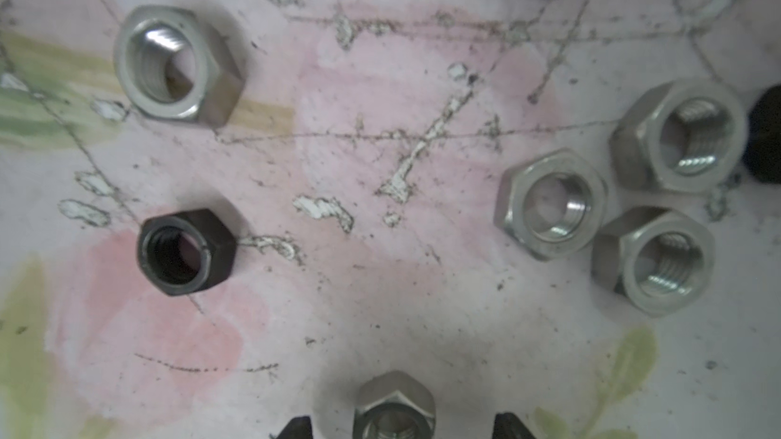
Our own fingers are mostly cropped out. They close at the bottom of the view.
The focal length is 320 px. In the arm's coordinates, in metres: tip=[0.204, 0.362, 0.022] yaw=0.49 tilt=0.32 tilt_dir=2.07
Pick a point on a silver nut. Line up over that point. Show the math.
Silver nut: at (393, 430)
Where the gripper would land: (401, 428)
Offset right in the picture ≈ -0.002 m
Offset up in the picture ≈ -0.002 m
Picture right, in the arm's axes = (cos(yaw), sin(yaw)) = (cos(0.49), sin(0.49)) = (0.882, 0.471)
Picture up, in the arm's axes = (-sin(yaw), cos(yaw)) = (-0.471, 0.882)
Move = offset right × picture right + offset up × picture up = -0.002 × (0.882, 0.471) + (-0.002) × (-0.471, 0.882) = (-0.001, -0.003) m
Goal = tip + move = (0.204, 0.362) + (-0.001, -0.003) = (0.203, 0.359) m
Distance to move = √((-0.001)² + (-0.003)²) = 0.003 m
Lined up before moving (within 0.02 m)? 0.003 < 0.02, so yes
